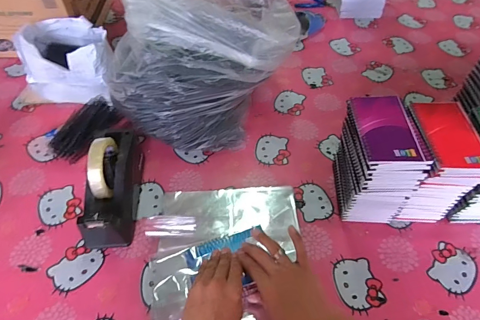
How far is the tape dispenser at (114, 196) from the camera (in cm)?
59.2
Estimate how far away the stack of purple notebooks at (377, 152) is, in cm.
57.5
